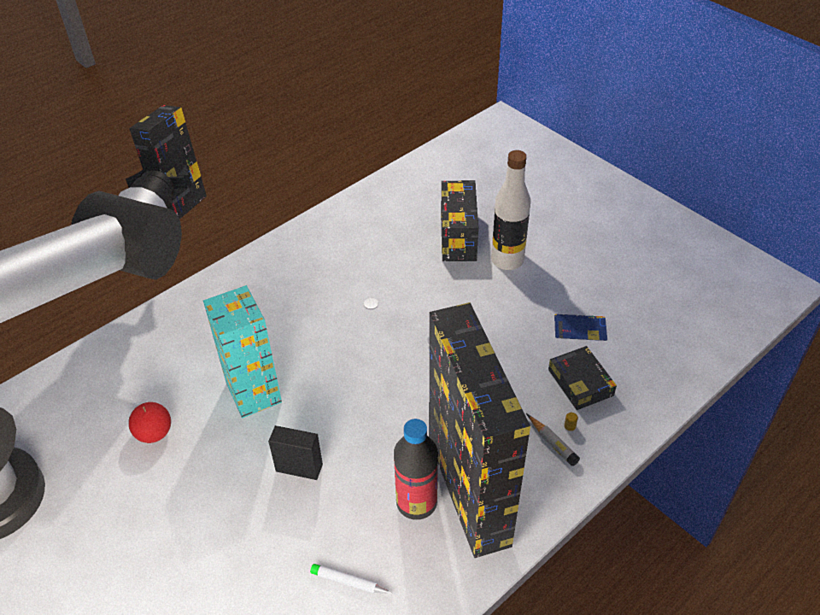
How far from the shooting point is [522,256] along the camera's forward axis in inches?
60.39

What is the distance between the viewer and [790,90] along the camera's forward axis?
136.3 cm

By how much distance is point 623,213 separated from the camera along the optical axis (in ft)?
5.390

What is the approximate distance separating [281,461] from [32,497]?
0.349 metres

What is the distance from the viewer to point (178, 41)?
12.778 ft

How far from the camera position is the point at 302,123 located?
3451mm

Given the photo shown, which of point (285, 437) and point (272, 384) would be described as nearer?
point (285, 437)

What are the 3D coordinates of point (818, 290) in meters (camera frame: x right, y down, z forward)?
(0.711, -0.029, 1.497)

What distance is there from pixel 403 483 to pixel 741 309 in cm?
69.9

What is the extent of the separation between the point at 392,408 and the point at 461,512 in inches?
8.85

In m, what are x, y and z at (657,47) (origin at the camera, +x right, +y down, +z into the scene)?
(0.435, -0.457, 1.514)

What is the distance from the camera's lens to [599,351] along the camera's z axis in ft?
4.632

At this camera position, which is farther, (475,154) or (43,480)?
(475,154)

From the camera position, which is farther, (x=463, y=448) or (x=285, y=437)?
(x=285, y=437)

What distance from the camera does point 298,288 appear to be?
1.520 metres

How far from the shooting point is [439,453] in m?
1.241

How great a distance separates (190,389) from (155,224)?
280 mm
